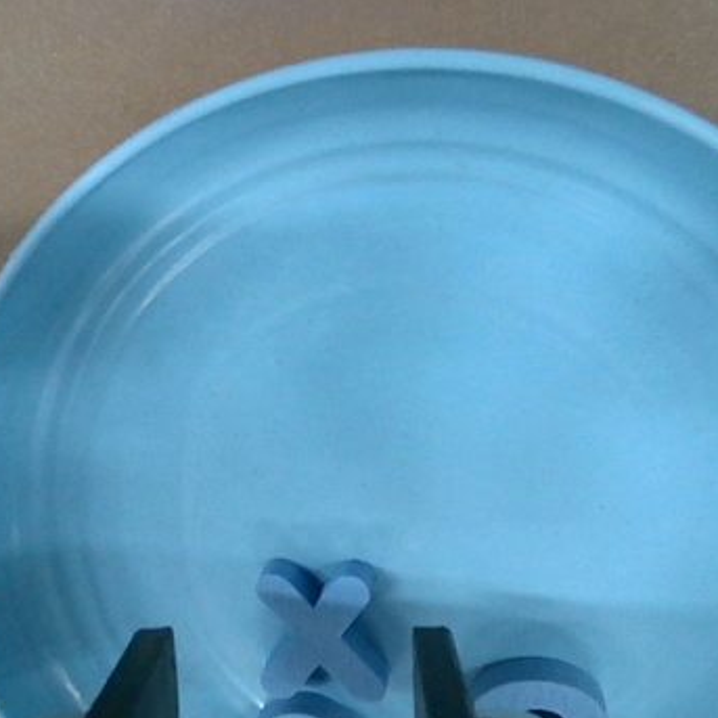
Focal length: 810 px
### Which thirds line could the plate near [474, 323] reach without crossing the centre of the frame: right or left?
right

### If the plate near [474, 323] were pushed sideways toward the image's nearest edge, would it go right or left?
right

